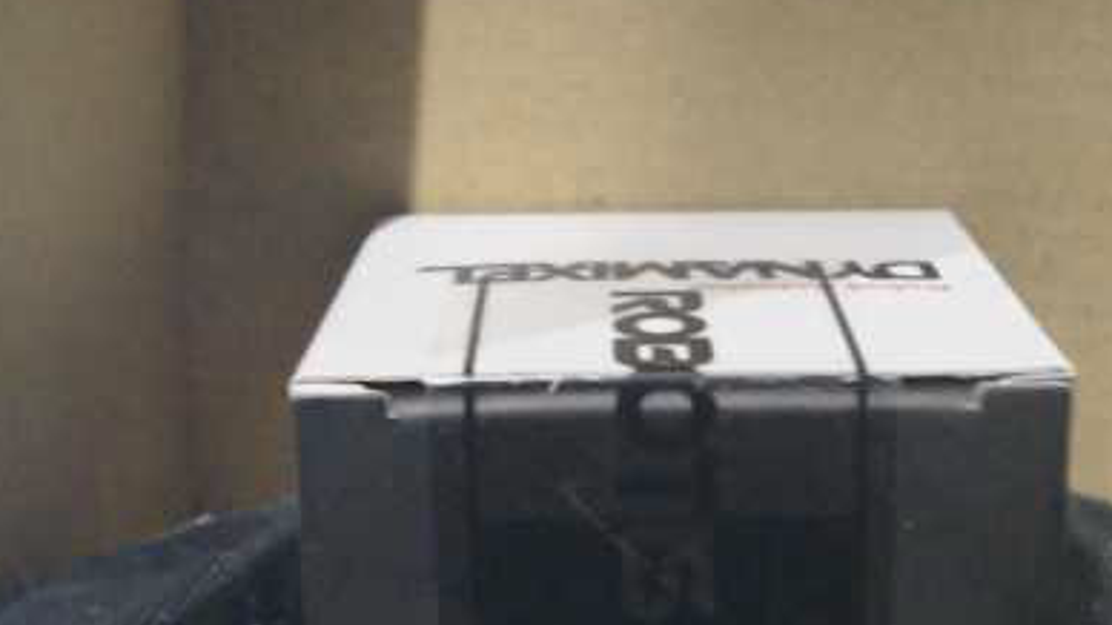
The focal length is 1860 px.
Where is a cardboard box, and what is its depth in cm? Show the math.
Position in the image: (683, 500)
Edge pixels: (306, 573), (1057, 565)
Span in pixels = sqrt((1057 - 306)^2 + (573 - 565)^2) = 751 px
Physical span: about 5.7 cm
Depth = focal length * physical span / span in pixels = 1860 * 5.7 / 751 = 14.1 cm
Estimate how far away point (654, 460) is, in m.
0.138
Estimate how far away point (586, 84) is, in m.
0.180
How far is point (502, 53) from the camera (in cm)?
17.9
